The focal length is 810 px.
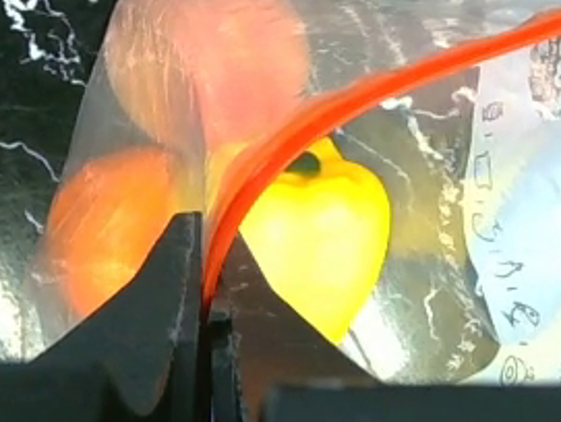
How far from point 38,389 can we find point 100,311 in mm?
63

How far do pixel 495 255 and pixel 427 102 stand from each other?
83mm

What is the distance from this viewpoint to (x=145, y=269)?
0.367ft

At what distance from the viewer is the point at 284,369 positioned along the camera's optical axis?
8.2cm

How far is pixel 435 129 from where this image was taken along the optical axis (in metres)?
0.40

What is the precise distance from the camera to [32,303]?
378 mm

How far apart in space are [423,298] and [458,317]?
20 millimetres

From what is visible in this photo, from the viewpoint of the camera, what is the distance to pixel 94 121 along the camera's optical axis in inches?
14.48

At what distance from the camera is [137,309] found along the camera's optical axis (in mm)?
96

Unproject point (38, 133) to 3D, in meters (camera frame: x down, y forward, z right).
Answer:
(-0.036, 0.371, -0.114)

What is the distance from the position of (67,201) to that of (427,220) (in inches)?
6.81

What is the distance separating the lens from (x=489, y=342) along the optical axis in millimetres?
415

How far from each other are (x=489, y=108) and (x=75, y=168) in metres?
0.20

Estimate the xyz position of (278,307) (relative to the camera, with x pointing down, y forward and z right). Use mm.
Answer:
(12, 101, 0)

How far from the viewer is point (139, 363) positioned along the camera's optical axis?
0.265 ft

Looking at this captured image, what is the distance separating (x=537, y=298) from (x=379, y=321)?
0.264 ft

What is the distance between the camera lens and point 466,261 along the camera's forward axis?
16.03 inches

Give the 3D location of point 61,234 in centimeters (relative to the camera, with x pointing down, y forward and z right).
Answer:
(1.1, 37.2, -10.2)
